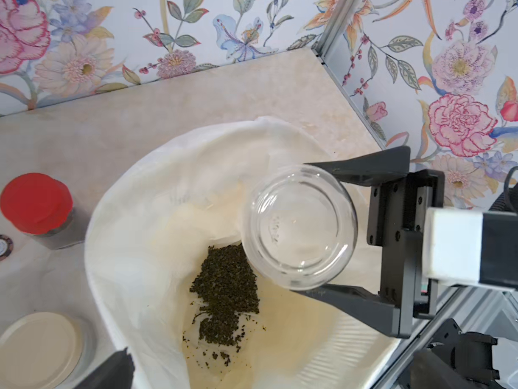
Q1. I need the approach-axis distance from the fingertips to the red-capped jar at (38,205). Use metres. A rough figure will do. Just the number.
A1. 0.25

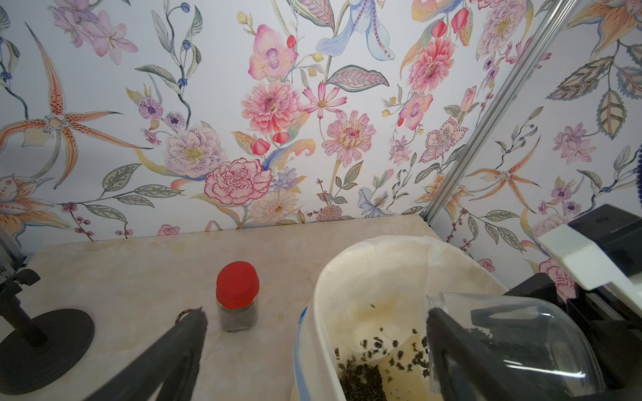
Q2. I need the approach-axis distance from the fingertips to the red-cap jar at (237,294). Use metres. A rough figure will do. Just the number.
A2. 0.19

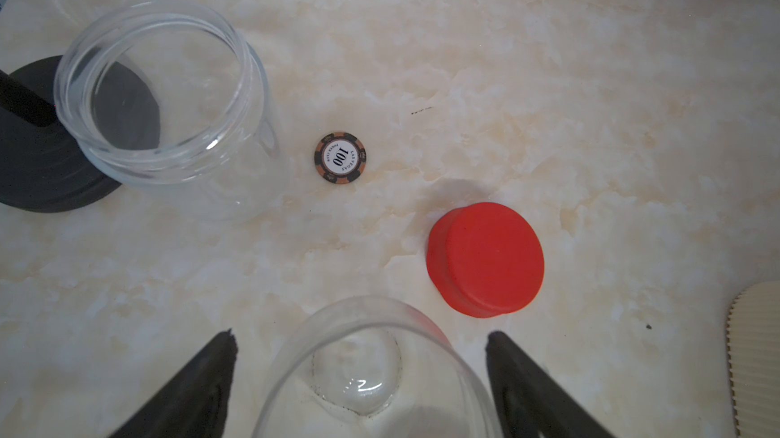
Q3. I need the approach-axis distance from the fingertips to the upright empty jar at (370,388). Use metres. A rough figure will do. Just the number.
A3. 0.05

